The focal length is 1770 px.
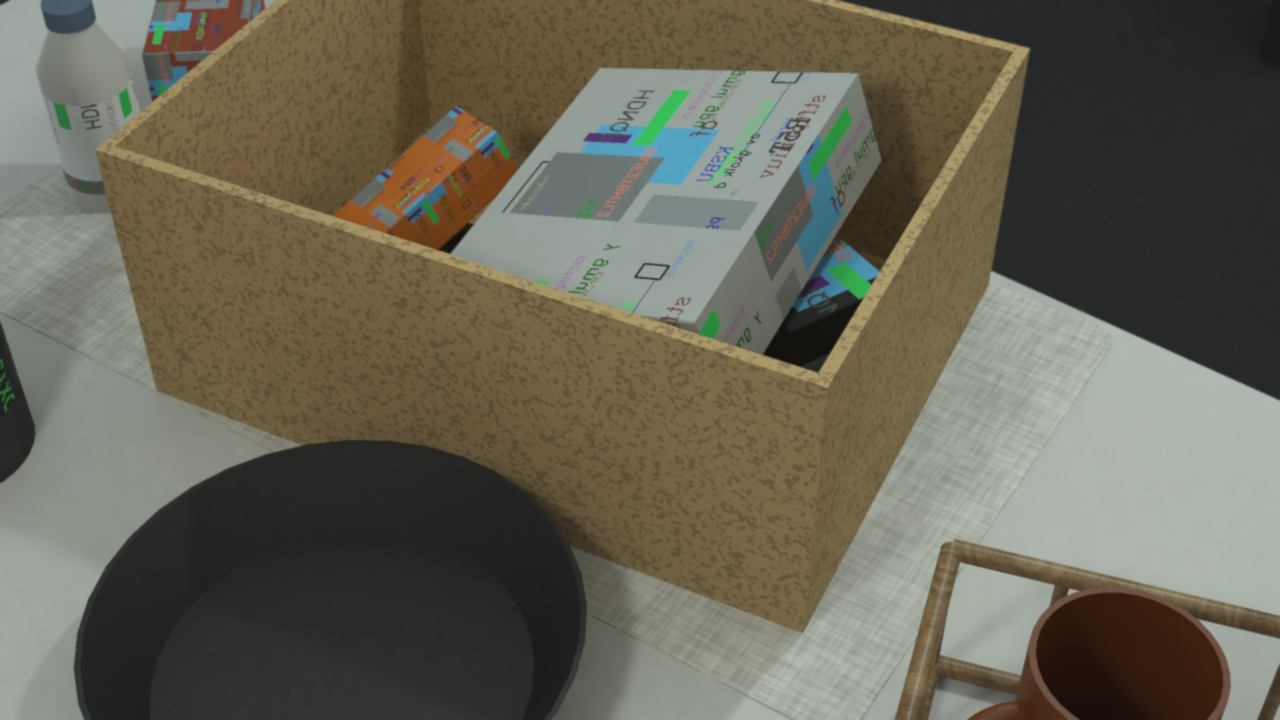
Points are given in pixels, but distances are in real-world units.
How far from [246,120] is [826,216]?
33.4 cm

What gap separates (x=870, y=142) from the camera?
0.98m

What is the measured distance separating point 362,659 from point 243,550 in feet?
0.31

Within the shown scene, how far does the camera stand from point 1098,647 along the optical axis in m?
0.79

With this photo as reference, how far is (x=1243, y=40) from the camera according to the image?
281.0 centimetres

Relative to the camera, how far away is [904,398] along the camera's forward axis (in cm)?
94.4

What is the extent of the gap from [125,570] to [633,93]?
385mm

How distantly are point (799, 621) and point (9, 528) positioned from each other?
42.1 cm

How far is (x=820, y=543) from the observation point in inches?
33.78

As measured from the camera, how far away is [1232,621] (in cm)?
77.5

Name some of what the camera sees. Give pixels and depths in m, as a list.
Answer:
- bottle [83,94]: 1.076 m

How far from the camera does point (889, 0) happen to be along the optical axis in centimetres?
289.9

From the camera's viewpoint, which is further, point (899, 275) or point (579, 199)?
point (579, 199)

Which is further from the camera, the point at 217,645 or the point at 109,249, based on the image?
the point at 109,249

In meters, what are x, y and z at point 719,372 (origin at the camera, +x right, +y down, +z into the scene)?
(0.036, 0.006, 0.795)

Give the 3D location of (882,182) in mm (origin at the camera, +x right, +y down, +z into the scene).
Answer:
(146, -107, 1062)

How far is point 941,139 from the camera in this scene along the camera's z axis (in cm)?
102.4

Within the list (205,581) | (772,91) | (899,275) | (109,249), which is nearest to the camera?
(899,275)
